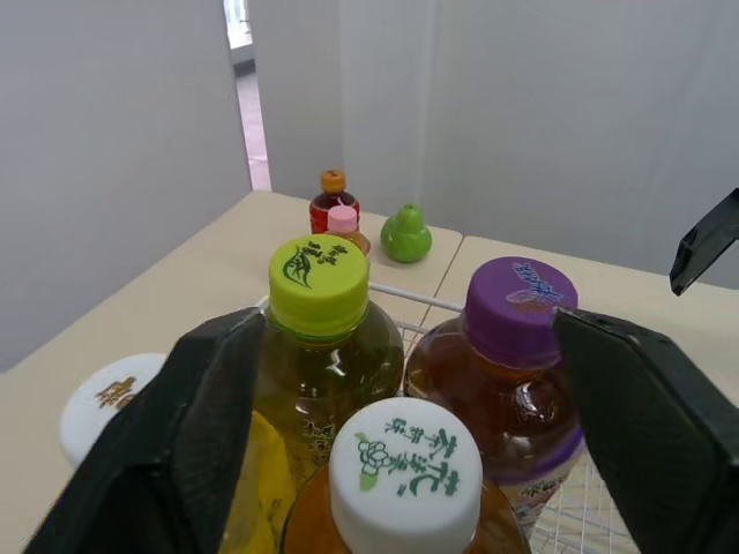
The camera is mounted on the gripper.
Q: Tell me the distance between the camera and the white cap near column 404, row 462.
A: 83 millimeters
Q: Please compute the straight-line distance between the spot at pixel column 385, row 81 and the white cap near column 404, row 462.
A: 835 millimeters
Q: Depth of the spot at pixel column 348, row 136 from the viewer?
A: 828 millimeters
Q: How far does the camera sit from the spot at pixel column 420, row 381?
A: 165 millimeters
